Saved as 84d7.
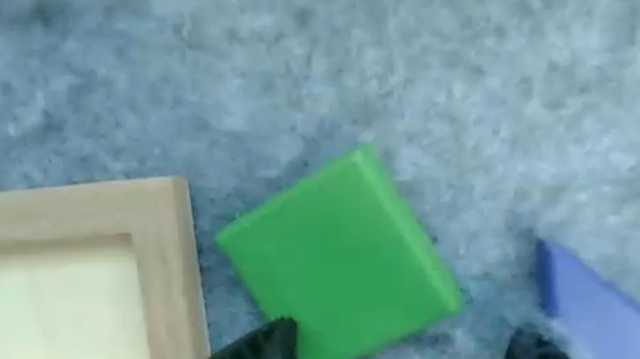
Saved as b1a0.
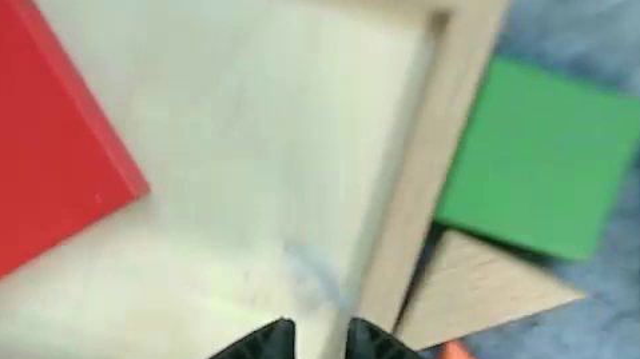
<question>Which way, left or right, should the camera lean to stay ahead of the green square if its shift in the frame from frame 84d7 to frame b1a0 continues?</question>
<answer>Right.</answer>
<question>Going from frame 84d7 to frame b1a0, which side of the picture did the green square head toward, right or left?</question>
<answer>Right.</answer>
